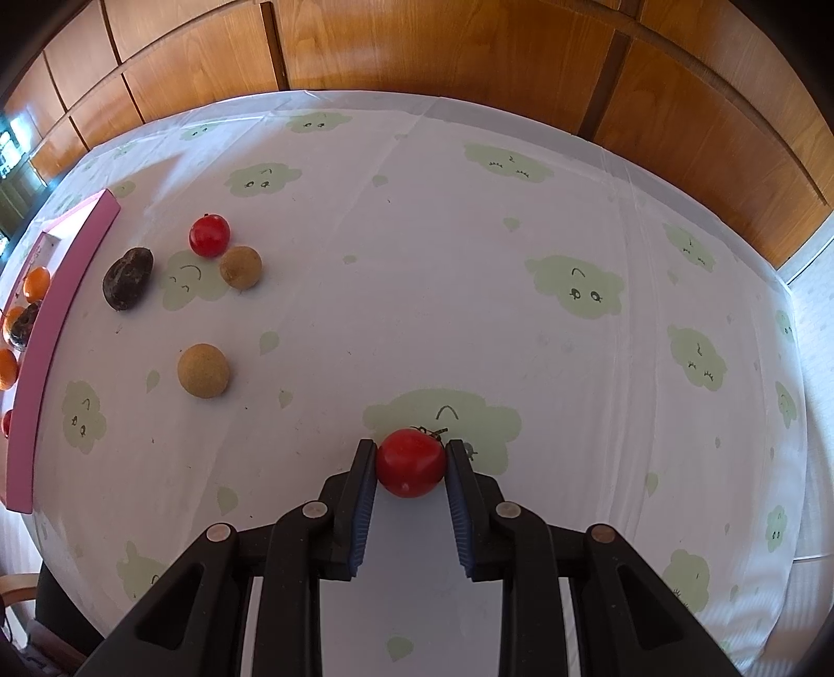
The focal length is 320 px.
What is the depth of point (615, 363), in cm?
14.8
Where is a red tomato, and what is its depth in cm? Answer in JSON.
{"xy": [411, 461], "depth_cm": 10.8}
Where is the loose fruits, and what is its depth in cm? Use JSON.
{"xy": [204, 370], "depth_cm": 12.1}
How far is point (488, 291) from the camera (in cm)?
16.1
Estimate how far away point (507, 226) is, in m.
0.179
